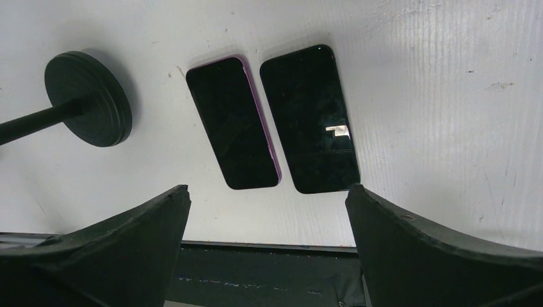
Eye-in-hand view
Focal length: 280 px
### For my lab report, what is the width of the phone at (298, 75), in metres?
Approx. 0.071 metres.

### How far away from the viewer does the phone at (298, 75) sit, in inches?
Approx. 10.1 inches.

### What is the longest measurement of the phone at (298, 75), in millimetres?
Approx. 146 millimetres.

